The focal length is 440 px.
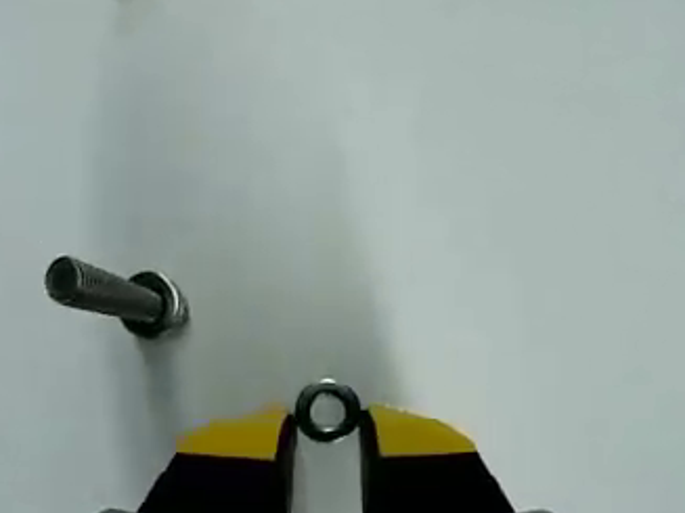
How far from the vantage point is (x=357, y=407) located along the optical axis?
12.8 cm

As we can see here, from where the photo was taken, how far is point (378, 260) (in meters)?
0.14

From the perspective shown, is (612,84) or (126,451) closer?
(126,451)

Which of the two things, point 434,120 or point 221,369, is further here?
point 434,120

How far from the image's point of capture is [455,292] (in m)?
0.14

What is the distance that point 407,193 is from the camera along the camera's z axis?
146 mm

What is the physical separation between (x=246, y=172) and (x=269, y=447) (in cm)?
9.0

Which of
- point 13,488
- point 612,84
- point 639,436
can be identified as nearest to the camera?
point 13,488

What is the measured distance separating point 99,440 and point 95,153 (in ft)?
0.34

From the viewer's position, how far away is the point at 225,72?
0.15m

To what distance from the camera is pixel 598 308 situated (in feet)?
0.47

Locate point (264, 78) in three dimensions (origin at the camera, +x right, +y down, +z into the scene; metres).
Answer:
(-0.028, -0.065, 0.152)

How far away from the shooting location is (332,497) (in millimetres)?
125

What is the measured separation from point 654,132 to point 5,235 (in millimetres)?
278

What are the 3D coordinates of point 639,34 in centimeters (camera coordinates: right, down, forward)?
(16.2, -11.2, 17.4)

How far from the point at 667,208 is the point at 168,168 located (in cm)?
20.2

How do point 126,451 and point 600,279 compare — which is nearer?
point 126,451

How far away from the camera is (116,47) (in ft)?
0.50

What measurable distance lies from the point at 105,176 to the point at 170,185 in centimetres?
2.6

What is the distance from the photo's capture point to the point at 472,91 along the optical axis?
0.514 feet

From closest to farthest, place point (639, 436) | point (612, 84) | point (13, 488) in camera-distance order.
point (13, 488) < point (639, 436) < point (612, 84)

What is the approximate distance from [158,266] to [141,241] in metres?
0.01

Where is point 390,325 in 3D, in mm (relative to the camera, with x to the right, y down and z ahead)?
(15, 22, 137)
